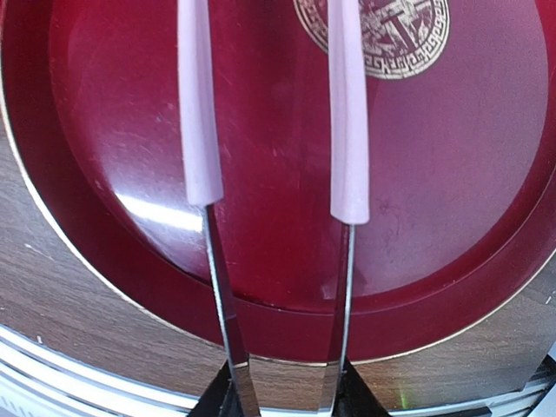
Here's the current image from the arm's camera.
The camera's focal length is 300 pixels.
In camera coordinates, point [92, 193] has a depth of 0.103 m.
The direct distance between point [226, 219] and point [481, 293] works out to 0.128 m.
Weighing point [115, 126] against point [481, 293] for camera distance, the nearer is point [115, 126].
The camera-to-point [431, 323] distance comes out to 0.120 m.
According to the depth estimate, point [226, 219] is 0.114 m from the camera.
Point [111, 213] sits 0.107 m from the camera.
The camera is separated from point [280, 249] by 0.119 m.
